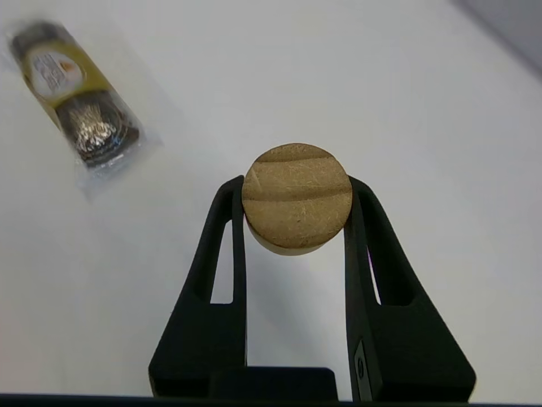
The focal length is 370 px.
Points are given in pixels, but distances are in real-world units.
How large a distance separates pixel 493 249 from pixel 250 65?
215 mm

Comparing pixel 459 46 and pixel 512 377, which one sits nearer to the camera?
pixel 512 377

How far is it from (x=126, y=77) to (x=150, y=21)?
0.187ft

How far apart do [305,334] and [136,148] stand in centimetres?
16.0

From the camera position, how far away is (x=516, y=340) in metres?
0.228

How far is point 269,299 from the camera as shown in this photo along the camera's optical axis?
219mm

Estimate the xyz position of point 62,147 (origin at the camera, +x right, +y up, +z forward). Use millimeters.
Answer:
(-139, 37, 239)

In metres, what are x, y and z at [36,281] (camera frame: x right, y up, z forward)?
(-0.136, -0.045, 0.206)

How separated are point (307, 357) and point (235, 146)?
14.2cm

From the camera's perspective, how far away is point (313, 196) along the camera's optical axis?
121 mm

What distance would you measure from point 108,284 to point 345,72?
0.228 metres

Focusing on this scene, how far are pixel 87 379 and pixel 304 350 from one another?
12.1 cm

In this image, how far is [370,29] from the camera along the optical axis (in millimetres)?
310

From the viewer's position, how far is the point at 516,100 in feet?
0.971

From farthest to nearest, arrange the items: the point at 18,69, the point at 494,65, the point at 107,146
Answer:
the point at 494,65
the point at 18,69
the point at 107,146

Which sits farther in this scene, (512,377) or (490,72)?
(490,72)

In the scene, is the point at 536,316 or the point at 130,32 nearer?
the point at 536,316

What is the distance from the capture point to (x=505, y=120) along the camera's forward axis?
11.33 inches

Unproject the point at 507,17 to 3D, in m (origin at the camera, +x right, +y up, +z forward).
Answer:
(0.190, 0.149, 0.302)

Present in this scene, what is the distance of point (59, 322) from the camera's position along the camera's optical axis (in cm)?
20.0

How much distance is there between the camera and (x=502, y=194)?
0.264 m

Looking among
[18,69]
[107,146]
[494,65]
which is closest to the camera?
[107,146]

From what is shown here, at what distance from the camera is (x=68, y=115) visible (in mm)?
206
